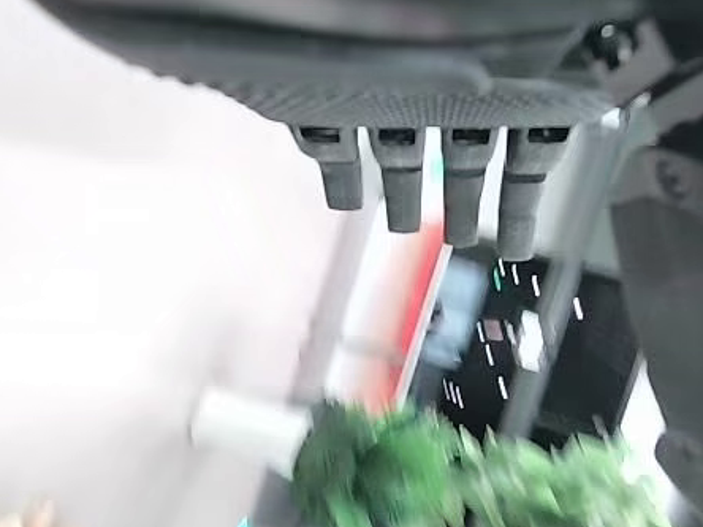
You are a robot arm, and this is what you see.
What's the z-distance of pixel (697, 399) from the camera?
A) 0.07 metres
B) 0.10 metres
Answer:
A
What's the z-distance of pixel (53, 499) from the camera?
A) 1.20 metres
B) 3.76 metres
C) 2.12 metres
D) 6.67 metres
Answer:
A
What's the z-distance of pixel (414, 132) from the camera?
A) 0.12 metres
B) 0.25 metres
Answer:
A
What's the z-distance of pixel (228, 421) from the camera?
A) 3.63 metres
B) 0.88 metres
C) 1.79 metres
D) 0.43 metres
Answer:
C
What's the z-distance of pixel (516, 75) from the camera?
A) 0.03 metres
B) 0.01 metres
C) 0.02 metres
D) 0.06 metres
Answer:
D
